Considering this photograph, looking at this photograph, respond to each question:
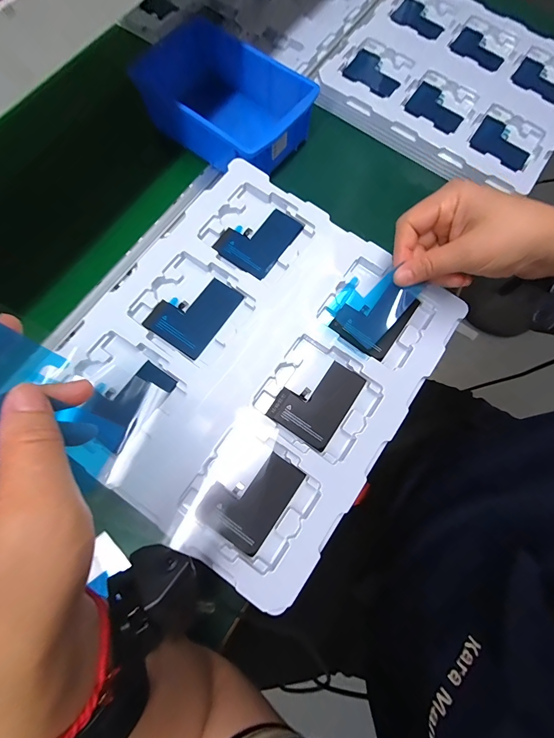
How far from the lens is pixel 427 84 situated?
441 mm

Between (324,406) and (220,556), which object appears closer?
(220,556)

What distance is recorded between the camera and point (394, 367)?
11.38 inches

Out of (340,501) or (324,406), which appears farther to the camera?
(324,406)

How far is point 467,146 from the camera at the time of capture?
41.4cm

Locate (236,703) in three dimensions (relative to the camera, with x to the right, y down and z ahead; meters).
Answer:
(-0.031, 0.252, 0.239)

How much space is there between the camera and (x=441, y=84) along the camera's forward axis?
17.35 inches

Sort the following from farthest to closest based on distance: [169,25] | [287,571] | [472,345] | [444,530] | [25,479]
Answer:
[472,345] → [169,25] → [444,530] → [287,571] → [25,479]

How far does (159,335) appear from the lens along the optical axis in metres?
0.29

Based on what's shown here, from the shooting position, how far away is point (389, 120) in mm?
416

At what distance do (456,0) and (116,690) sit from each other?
33.10 inches

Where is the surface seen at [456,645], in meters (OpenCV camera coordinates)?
(0.110, 0.169, 0.194)

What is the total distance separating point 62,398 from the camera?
0.490 feet

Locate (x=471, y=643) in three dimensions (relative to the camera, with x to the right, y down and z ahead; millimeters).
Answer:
(115, 162, 187)

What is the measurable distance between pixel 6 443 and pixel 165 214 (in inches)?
14.15

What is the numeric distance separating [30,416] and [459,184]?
304 mm

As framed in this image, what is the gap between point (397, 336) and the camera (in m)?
0.30

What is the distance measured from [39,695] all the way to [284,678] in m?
0.43

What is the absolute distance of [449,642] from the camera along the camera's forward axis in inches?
7.85

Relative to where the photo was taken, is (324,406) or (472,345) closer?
(324,406)

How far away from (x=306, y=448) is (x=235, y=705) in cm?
19.5

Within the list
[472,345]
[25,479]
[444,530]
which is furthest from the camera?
[472,345]
